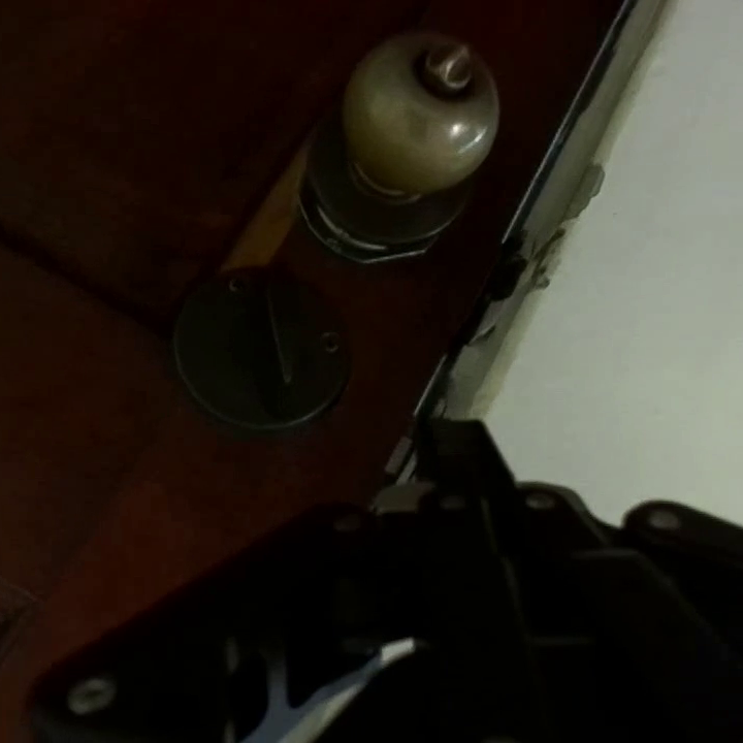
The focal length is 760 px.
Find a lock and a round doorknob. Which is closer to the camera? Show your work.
Lock: at (244, 360), depth ≈ 26.4 cm
Round doorknob: at (419, 120), depth ≈ 24.0 cm
Compare the depths: 24.0 < 26.4
Closer to the camera: round doorknob
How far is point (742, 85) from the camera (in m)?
0.328
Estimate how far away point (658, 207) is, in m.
0.298
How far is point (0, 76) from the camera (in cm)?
31.0
